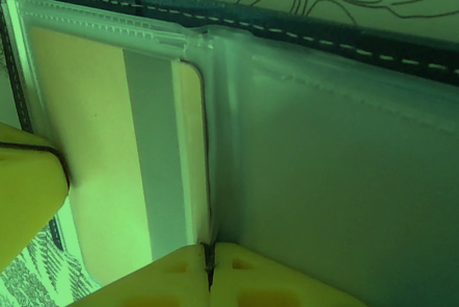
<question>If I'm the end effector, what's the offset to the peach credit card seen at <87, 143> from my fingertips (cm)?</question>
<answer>left: 3.1, up: 1.9 and forward: 2.2</answer>
